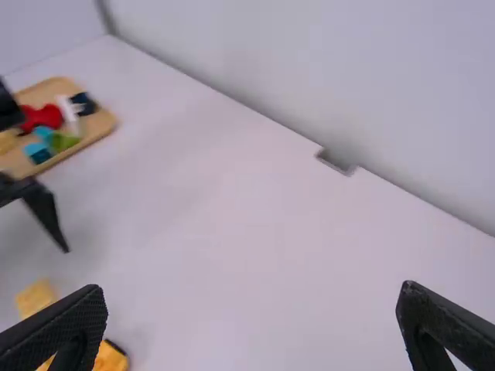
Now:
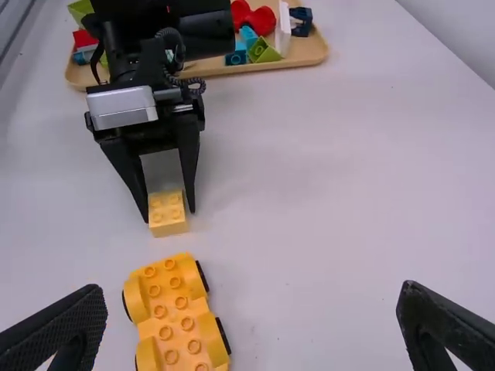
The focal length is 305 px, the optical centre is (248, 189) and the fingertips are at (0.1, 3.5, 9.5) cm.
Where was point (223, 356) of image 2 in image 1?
[120, 358]
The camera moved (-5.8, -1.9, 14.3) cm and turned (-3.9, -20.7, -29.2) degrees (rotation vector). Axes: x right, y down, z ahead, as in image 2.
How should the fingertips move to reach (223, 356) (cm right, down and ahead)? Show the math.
Same point in image 1: (120, 358)
Lens distortion: small
With the camera's turn undone = (120, 358) rotated by (3.9, 20.7, 29.2) degrees = (184, 269)
Parallax in y = 269 - 356 = -87 px
Pixels from centre = 269 - 189 = 80 px
Depth = (focal length × move down - pixels from centre × move ahead) / parallax = (305 × (-1.9) - 80 × 14.3) / (-87) = (-579.5 - 1144) / (-87) = -1723.5 / (-87) = 19.8 cm
Right of the camera ≈ -1.7 cm
Down from the camera ≈ 11.0 cm
Offset = (right, down, depth) - fingertips = (-1.7, 11.0, 19.8) - (0.1, 3.5, 9.5) = (-1.8, 7.5, 10.3) cm
Between the fingers? no
